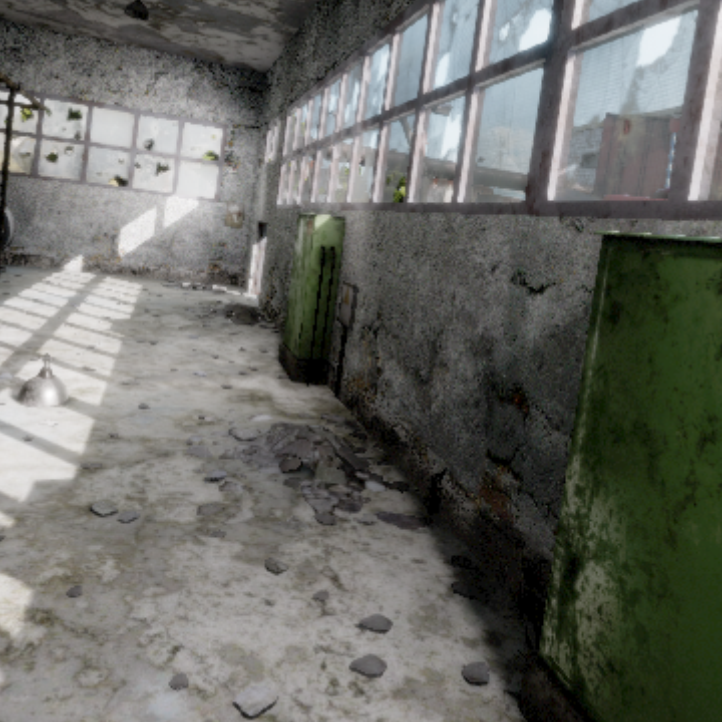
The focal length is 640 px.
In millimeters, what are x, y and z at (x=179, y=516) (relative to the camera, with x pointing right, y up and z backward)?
(-1383, -1147, -5138)

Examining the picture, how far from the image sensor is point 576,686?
3170 mm

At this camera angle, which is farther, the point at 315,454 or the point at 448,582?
the point at 315,454

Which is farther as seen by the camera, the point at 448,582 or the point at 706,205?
the point at 448,582

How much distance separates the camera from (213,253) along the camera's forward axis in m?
20.4

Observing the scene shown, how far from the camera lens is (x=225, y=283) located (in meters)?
20.7

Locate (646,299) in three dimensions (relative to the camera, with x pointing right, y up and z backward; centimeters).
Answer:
(124, 28, -275)

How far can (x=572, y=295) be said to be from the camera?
4.01 meters

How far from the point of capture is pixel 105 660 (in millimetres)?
3543

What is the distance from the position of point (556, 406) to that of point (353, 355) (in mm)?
4501

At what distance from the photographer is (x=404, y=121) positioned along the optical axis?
76.7ft

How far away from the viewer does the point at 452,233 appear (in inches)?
226

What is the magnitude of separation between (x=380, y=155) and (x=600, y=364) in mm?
5788

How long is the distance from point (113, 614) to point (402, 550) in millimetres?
2070

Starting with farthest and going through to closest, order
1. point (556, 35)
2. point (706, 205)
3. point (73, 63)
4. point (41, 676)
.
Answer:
point (73, 63) > point (556, 35) > point (41, 676) > point (706, 205)

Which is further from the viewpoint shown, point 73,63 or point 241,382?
point 73,63

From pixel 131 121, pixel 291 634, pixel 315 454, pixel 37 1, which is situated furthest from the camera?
pixel 131 121

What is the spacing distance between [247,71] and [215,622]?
62.0 ft

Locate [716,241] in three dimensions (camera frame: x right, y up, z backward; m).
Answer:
(1.34, 0.46, -2.35)

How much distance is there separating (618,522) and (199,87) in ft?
64.2

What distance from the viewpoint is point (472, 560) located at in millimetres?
5047

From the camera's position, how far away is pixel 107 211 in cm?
1922

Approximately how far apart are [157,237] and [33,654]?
17.8 meters
